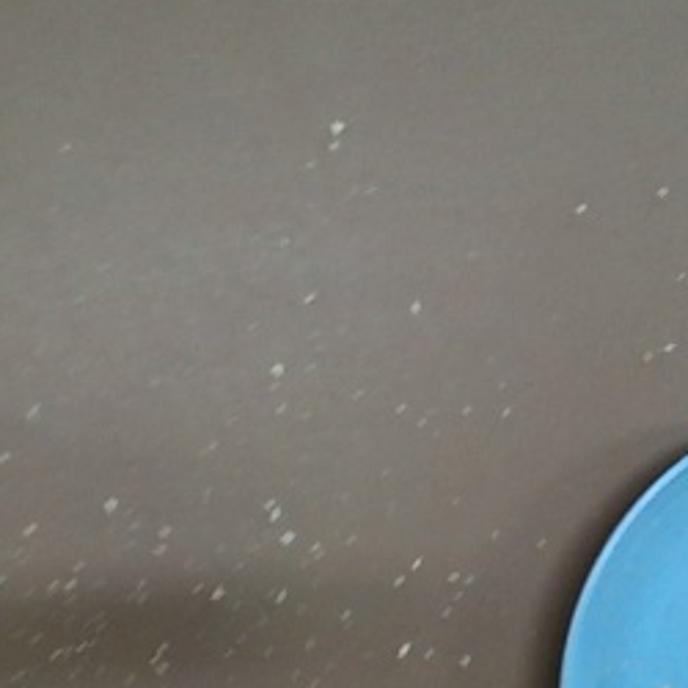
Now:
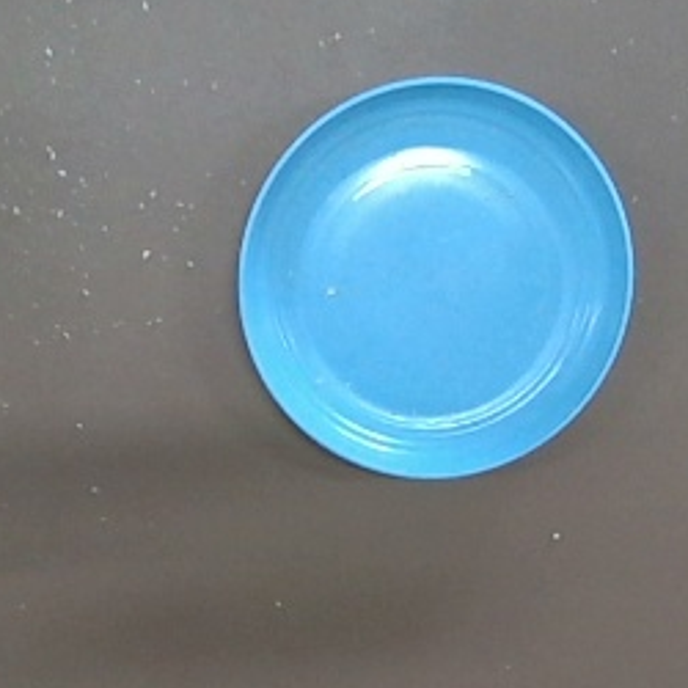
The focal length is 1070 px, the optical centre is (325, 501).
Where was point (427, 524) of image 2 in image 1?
out of view
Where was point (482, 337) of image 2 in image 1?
out of view
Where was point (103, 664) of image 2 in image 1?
out of view
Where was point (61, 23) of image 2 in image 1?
[297, 331]
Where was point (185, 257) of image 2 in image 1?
[459, 651]
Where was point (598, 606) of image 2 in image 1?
out of view
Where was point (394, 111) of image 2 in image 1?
out of view
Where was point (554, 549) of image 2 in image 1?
out of view
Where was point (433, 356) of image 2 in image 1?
out of view
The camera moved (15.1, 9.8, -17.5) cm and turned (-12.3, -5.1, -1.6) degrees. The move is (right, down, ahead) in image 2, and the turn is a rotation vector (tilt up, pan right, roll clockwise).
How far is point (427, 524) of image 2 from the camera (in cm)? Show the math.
Match in image 1: out of view, so can't triangulate
Depth by eye ~ 59.4 cm
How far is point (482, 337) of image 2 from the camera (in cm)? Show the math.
Match in image 1: out of view, so can't triangulate
Depth by eye ~ 55.7 cm
